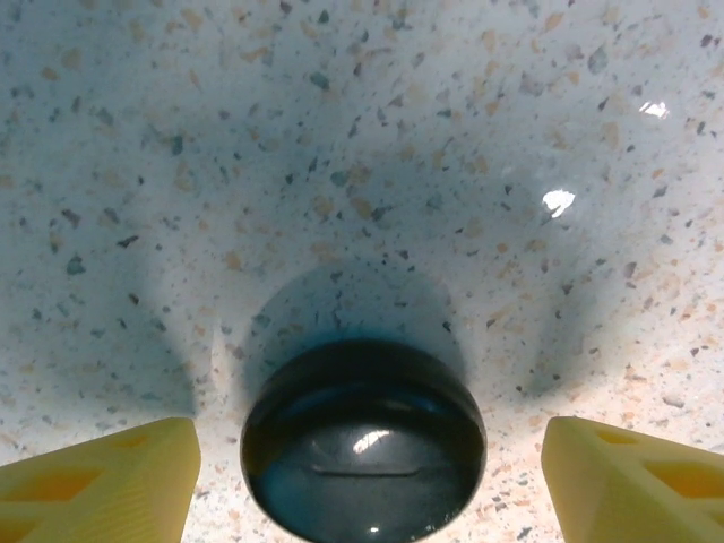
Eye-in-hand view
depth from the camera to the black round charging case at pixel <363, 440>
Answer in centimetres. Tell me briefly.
Somewhere near 8.2 cm.
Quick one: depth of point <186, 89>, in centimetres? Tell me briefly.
Depth: 7.0 cm.
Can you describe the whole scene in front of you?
A glossy, dark rounded object sits on a pale speckled surface, between my two yellow gripper fingers. Soft shadows fall across the surface, and a few bright reflections shine on it and on the object.
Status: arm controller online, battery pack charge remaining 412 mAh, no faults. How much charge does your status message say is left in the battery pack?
The battery pack has 412 mAh of charge remaining.
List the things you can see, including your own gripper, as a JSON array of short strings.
["shiny black rounded object", "speckled surface", "yellow gripper fingers"]
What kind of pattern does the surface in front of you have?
Multicoloured speckles on a pale background
